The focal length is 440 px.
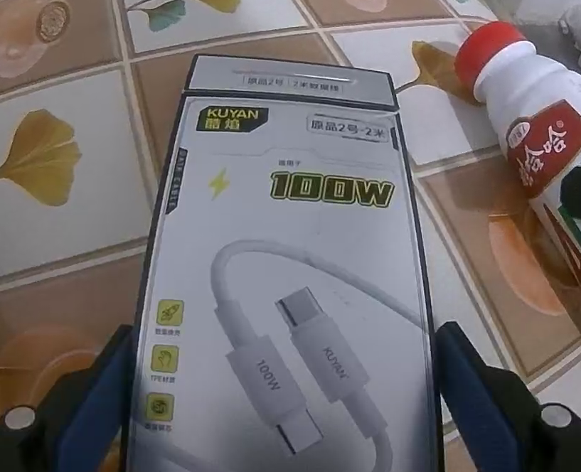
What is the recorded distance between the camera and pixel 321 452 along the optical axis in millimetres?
92

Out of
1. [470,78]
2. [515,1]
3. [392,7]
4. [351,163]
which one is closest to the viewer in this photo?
[351,163]

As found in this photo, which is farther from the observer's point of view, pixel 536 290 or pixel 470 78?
pixel 470 78

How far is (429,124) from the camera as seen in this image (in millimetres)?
189

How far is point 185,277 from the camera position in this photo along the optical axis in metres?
0.114

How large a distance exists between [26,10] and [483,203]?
0.263m

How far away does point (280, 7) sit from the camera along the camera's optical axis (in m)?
0.216

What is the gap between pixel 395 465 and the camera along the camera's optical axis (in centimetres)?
9.1

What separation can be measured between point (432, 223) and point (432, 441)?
9.1 cm

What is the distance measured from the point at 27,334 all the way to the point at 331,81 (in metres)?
0.142

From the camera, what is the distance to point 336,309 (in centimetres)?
11.1

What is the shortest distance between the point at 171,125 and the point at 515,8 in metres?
1.356

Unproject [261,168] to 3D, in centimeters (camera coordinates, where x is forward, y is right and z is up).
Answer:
(13.2, -0.9, 2.1)

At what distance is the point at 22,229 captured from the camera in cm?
14.0

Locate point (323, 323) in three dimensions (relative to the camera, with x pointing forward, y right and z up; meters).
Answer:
(0.109, 0.008, -0.022)

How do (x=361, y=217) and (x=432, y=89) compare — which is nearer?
(x=361, y=217)

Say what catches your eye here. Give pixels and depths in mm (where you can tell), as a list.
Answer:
- tiled table (60,50): 182 mm
- grey cable box (288,335)

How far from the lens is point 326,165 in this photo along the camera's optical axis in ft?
0.444
